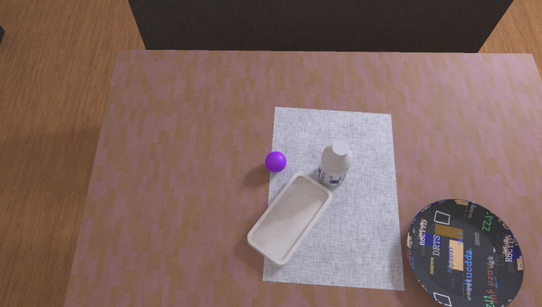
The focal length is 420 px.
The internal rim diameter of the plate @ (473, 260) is 20.7 cm.
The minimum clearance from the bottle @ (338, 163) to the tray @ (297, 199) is 0.9 cm.
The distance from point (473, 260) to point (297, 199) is 34.3 cm.
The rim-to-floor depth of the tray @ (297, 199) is 1.1 cm.
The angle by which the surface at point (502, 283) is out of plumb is 57 deg.
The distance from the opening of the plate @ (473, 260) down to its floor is 2.4 cm.
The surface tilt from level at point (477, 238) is 0 deg.
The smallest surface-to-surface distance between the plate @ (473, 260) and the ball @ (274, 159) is 26.0 cm.
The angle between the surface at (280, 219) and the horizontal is 0 deg.
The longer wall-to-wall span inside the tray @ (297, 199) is 16.2 cm.
